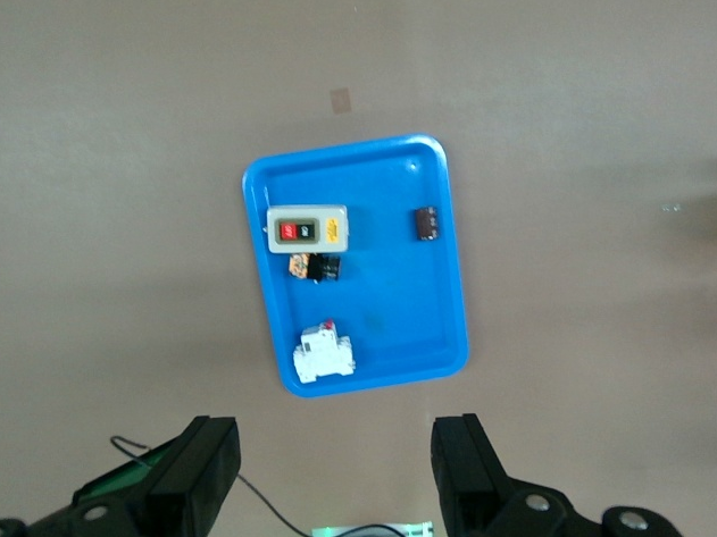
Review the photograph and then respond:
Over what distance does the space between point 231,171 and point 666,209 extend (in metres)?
0.600

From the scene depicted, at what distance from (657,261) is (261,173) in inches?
22.16

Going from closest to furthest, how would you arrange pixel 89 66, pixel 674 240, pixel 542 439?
pixel 89 66 → pixel 674 240 → pixel 542 439

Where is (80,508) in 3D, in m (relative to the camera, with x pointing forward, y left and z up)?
(0.118, 0.075, -0.065)

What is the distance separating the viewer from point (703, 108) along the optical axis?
0.578 m

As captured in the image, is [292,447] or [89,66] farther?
[292,447]

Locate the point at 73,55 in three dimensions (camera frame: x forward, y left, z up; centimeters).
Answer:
(56.1, 36.2, 27.1)

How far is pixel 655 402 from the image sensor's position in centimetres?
65.6

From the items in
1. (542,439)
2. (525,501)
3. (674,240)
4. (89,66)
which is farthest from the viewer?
(542,439)

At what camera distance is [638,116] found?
0.580 meters

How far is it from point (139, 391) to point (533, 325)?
58.4cm

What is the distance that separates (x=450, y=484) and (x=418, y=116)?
20.42 inches

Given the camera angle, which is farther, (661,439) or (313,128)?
(661,439)

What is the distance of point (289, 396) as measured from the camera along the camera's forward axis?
649mm

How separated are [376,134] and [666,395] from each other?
0.582 m

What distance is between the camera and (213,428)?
0.175 meters

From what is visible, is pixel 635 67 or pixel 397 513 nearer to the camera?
pixel 635 67

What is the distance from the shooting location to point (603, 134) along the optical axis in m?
0.584

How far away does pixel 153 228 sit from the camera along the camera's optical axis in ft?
1.976

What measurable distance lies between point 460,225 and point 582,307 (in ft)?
0.711

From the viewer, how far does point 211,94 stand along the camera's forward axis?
1.874ft

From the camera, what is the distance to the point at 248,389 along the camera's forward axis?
64.7 centimetres

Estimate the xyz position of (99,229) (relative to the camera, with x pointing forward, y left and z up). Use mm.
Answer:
(602, 354, 53)
